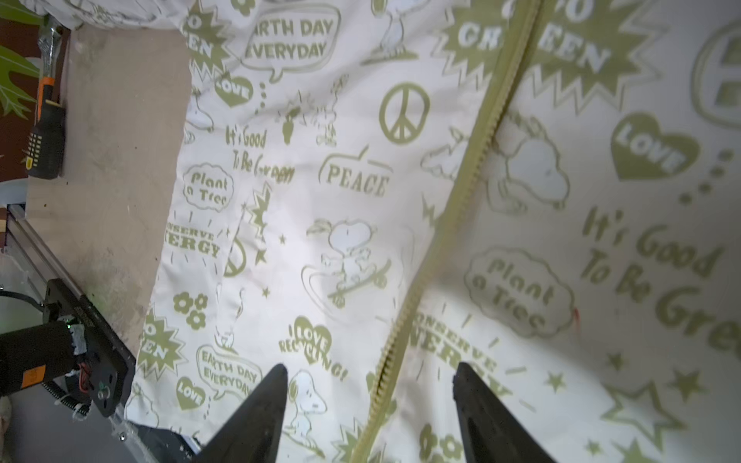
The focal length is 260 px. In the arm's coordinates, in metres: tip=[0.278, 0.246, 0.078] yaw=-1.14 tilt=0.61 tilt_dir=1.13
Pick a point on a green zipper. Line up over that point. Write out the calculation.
Green zipper: pixel (452, 208)
Where the gripper would land: (414, 322)
Offset right in the image ~ 0.021 m
Offset up in the image ~ 0.062 m
Image right, in the arm's axes = (cos(yaw), sin(yaw)) = (cos(-1.14), sin(-1.14)) = (0.418, -0.909)
Image up, in the arm's axes = (-sin(yaw), cos(yaw)) = (0.909, 0.418)
Move = offset right * image right + offset up * image up = 0.021 * (0.418, -0.909) + 0.062 * (0.909, 0.418) = (0.065, 0.007) m
New position = tip + move = (0.278, 0.246) + (0.065, 0.007) = (0.343, 0.253) m
Distance to move = sqrt(0.065**2 + 0.007**2) = 0.065 m
Already lined up (within 0.02 m)? 0.065 >= 0.02, so no
